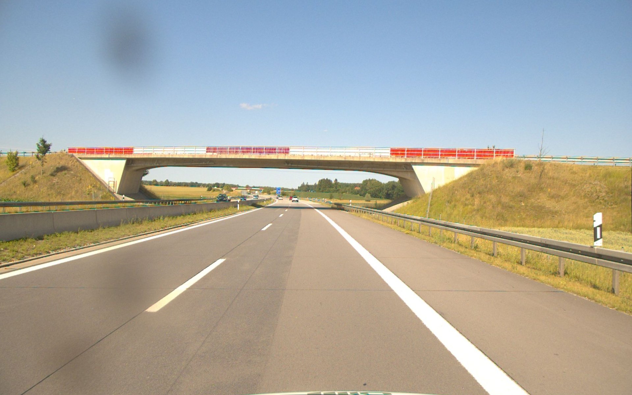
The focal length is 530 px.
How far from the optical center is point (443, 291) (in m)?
8.91

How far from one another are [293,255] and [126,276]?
4890 millimetres

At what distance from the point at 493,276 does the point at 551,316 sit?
11.6ft

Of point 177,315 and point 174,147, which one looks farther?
point 174,147

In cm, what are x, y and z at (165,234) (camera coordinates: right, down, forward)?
(-635, 155, 2165)

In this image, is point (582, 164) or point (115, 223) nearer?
point (115, 223)

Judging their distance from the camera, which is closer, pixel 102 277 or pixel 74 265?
pixel 102 277

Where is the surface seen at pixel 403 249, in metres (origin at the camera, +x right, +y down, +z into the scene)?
(2.49, 1.59, 16.16)

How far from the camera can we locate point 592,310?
7.46 meters

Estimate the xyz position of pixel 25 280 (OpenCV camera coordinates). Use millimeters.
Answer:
(-5335, 1477, 9599)

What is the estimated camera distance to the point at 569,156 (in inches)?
2026

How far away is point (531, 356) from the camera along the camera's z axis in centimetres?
521

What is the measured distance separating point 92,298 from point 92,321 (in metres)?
1.62

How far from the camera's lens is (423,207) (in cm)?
5008

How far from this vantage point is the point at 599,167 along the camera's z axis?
49.0 meters

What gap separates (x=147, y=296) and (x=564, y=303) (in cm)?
626

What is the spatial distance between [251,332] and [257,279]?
13.0 ft

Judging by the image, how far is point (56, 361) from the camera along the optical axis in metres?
4.88

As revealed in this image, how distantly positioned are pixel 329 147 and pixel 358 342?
2344 inches

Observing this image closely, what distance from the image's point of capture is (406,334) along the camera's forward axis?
6047 mm

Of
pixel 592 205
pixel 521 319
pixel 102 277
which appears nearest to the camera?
pixel 521 319

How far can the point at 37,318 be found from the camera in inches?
263

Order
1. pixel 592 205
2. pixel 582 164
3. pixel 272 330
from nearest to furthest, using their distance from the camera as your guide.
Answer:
pixel 272 330, pixel 592 205, pixel 582 164
